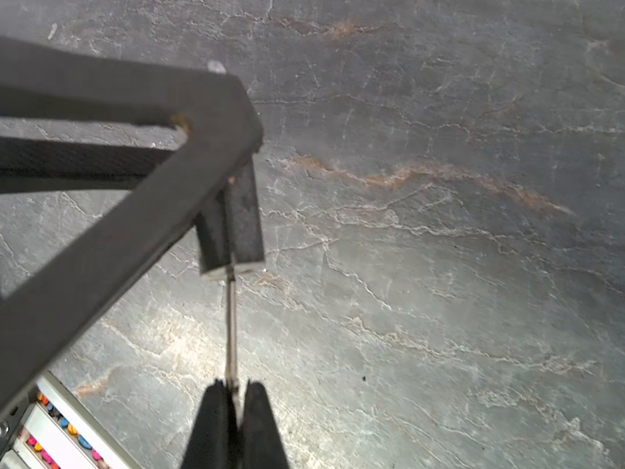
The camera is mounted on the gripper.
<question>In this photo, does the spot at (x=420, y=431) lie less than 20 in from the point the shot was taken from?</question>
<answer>yep</answer>
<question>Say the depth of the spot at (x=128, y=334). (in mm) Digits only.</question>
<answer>301</answer>
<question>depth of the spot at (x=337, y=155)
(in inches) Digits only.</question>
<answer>11.6</answer>
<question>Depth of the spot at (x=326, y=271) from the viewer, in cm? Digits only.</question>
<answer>29.1</answer>
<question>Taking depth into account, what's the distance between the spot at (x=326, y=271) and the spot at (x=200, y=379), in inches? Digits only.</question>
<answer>4.7</answer>
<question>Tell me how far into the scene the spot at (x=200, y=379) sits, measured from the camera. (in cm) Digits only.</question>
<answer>29.5</answer>
